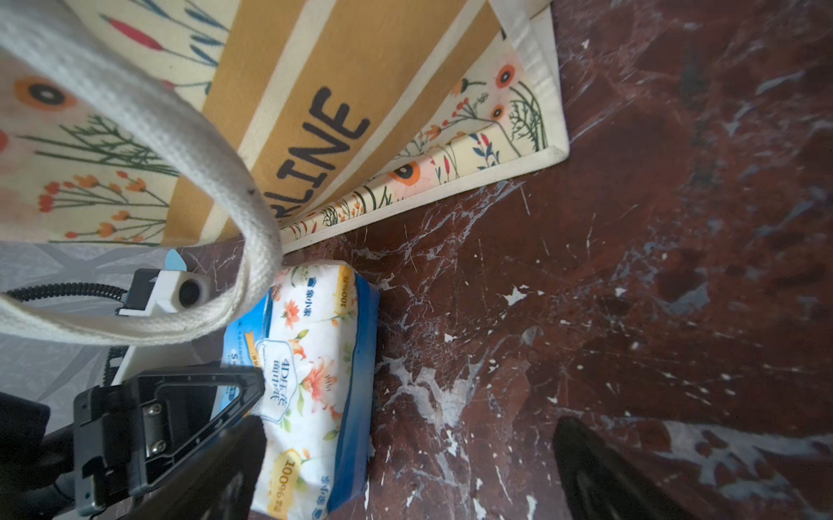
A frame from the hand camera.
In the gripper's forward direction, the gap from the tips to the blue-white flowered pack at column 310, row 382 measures 5.7 cm.
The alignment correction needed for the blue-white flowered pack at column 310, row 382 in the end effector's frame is 5.5 cm to the left and 4.3 cm down.
